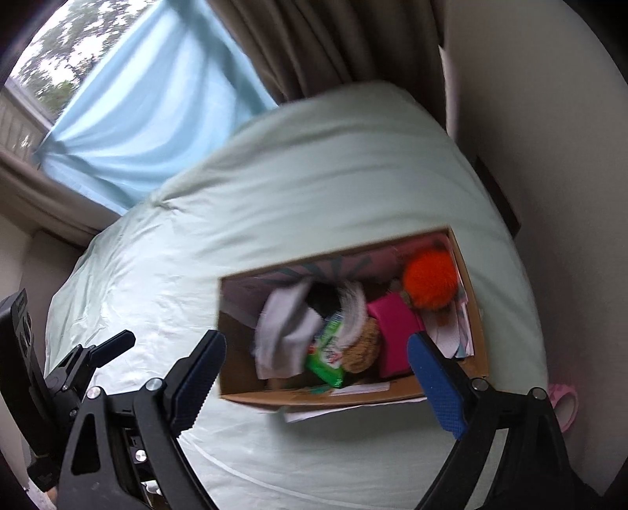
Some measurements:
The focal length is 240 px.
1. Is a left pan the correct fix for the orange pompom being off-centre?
no
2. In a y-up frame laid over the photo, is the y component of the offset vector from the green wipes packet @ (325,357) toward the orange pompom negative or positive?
positive
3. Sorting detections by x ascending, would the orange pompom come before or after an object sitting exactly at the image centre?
after
